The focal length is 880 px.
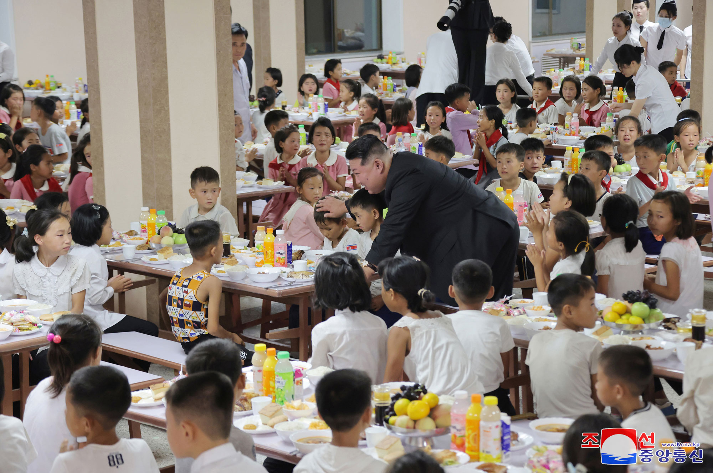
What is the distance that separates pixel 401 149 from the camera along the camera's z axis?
7.51m

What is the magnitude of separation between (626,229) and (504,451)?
219cm

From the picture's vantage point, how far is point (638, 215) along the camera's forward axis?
194 inches

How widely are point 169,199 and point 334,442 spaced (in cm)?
351

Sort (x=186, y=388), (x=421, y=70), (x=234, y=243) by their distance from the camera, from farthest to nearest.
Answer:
(x=421, y=70)
(x=234, y=243)
(x=186, y=388)

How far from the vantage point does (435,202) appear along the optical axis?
13.9ft

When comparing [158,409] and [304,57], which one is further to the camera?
[304,57]

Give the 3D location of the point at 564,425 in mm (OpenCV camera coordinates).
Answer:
(639, 579, 2697)

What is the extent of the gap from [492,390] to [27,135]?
5.57 m

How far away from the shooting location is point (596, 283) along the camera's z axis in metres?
4.47

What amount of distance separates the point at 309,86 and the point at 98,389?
27.9ft

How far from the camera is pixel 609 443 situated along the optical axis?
2.18 meters

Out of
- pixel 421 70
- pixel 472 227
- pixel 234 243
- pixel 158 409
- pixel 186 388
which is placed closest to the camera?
pixel 186 388

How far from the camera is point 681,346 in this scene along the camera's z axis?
326 centimetres

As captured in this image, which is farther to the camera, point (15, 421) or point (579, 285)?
point (579, 285)

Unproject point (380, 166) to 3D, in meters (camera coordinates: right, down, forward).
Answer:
(0.11, -0.33, 4.15)

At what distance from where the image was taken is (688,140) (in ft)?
21.7

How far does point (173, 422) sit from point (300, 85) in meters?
8.84

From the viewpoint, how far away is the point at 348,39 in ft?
49.0

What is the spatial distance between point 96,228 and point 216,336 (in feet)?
3.42

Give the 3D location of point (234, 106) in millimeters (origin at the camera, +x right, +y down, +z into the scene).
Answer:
(-1234, -1319, 8906)

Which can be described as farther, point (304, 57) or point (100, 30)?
point (304, 57)

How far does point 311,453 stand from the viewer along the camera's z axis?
2434 millimetres
